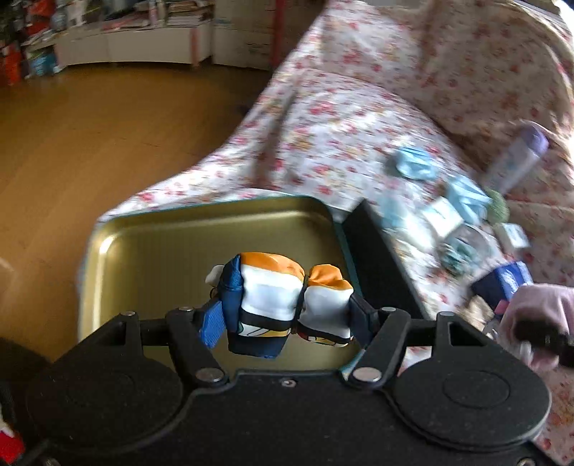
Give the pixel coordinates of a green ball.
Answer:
(497, 209)

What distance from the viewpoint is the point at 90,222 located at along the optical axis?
717 millimetres

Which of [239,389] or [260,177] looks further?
[260,177]

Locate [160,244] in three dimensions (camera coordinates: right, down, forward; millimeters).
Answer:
(-160, 14, 304)

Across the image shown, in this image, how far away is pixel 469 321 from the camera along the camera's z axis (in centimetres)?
26.4

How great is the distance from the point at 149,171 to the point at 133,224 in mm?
677

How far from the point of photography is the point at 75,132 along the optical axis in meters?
0.924

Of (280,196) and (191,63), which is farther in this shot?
(191,63)

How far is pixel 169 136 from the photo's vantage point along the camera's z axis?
97.4 centimetres

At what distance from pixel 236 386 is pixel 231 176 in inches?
17.71

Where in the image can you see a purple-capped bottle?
(519, 158)

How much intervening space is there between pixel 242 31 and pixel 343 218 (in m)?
1.409

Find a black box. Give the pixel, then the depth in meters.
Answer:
(379, 257), 0.271 meters

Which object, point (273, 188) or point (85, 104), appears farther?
point (85, 104)

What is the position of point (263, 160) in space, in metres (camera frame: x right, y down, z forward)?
(-0.051, -0.140, 0.501)

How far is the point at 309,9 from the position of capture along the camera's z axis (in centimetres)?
96.6

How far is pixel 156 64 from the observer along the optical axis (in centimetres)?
130.4

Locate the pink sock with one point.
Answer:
(538,316)

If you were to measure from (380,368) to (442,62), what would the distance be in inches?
31.28

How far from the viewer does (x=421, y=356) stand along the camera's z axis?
264mm

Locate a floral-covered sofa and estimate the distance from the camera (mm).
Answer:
(341, 117), 483 mm

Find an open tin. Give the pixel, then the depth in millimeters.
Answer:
(172, 244), 306 millimeters

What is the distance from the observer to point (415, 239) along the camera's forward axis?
0.265 metres
